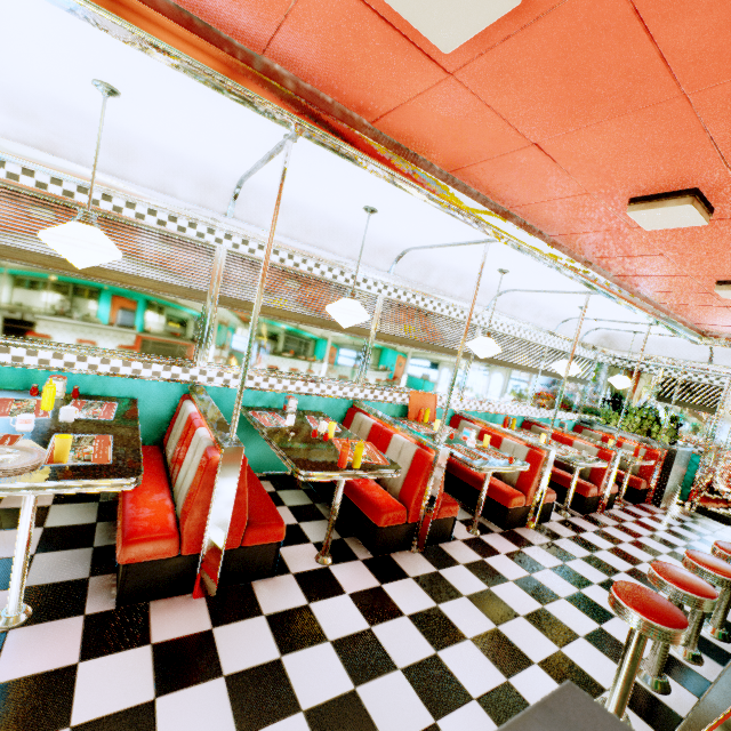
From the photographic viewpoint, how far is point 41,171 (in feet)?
9.33

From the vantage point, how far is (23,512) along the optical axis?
199 cm

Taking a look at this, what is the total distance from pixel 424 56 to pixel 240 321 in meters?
2.98

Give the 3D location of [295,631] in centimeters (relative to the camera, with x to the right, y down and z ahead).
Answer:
(-46, 175, 241)

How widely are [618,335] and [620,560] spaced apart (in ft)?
15.5

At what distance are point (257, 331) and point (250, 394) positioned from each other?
710mm

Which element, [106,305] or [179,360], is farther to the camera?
[179,360]

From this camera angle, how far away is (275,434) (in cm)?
338

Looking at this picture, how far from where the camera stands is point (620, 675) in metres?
2.23

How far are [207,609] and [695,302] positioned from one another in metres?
5.85

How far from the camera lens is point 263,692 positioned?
1.98 m

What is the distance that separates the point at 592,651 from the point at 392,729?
1.86 m

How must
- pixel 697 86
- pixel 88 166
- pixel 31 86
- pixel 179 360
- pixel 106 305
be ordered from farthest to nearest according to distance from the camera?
1. pixel 179 360
2. pixel 106 305
3. pixel 88 166
4. pixel 31 86
5. pixel 697 86

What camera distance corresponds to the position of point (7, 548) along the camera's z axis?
2.54 metres

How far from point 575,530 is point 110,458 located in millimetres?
5508

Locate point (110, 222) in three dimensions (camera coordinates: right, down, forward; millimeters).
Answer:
(-2217, -1245, 3174)

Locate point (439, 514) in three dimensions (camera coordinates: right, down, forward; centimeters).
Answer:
(76, 154, 378)

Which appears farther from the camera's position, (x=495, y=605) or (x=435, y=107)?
(x=495, y=605)

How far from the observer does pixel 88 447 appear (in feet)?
7.66

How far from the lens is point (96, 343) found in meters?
3.29

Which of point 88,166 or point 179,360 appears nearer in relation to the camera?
point 88,166

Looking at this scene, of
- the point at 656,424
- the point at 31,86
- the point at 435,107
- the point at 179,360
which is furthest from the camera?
the point at 656,424

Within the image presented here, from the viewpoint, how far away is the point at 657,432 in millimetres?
7293
